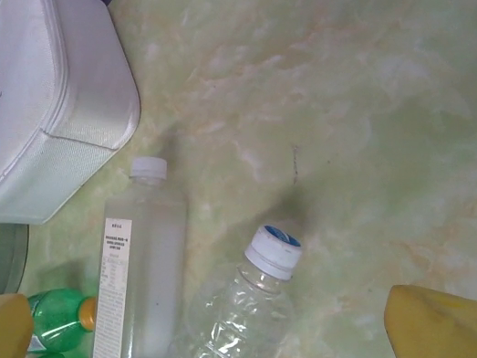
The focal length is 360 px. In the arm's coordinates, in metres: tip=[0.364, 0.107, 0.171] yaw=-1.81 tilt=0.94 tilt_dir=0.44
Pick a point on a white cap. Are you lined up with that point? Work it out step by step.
White cap: at (274, 250)
Spot straight below the gripper: (380, 276)
Error right in the picture: about -0.043 m
Error up in the picture: about 0.016 m
Picture right, in the arm's axes = (cos(yaw), sin(yaw)) = (cos(-1.81), sin(-1.81)) = (-0.237, -0.972)
Picture up, in the arm's axes = (-sin(yaw), cos(yaw)) = (0.972, -0.237)
Move = error right * picture right + error up * picture up = -0.043 * (-0.237, -0.972) + 0.016 * (0.972, -0.237) = (0.026, 0.038) m
Target = tip + move = (0.364, 0.107) + (0.026, 0.038) = (0.390, 0.145) m
Distance to move = sqrt(0.026^2 + 0.038^2) = 0.046 m
Lined up (within 0.02 m)? 0.046 >= 0.02, so no
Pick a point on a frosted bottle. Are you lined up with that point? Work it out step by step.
Frosted bottle: at (144, 234)
Spot straight below the gripper: (380, 276)
Error right in the picture: about -0.148 m
Error up in the picture: about 0.032 m
Picture right, in the arm's axes = (cos(yaw), sin(yaw)) = (cos(-1.81), sin(-1.81)) = (-0.237, -0.972)
Picture up, in the arm's axes = (-sin(yaw), cos(yaw)) = (0.972, -0.237)
Move = error right * picture right + error up * picture up = -0.148 * (-0.237, -0.972) + 0.032 * (0.972, -0.237) = (0.066, 0.136) m
Target = tip + move = (0.364, 0.107) + (0.066, 0.136) = (0.430, 0.243) m
Distance to move = sqrt(0.066^2 + 0.136^2) = 0.151 m
Lined up (within 0.02 m)? 0.151 >= 0.02, so no
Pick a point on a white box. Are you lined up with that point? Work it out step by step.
White box: at (46, 99)
Spot straight below the gripper: (380, 276)
Error right in the picture: about -0.229 m
Error up in the picture: about 0.153 m
Picture right, in the arm's axes = (cos(yaw), sin(yaw)) = (cos(-1.81), sin(-1.81)) = (-0.237, -0.972)
Picture up, in the arm's axes = (-sin(yaw), cos(yaw)) = (0.972, -0.237)
Move = error right * picture right + error up * picture up = -0.229 * (-0.237, -0.972) + 0.153 * (0.972, -0.237) = (0.203, 0.186) m
Target = tip + move = (0.364, 0.107) + (0.203, 0.186) = (0.567, 0.293) m
Distance to move = sqrt(0.203^2 + 0.186^2) = 0.275 m
Lined up (within 0.02 m)? 0.275 >= 0.02, so no
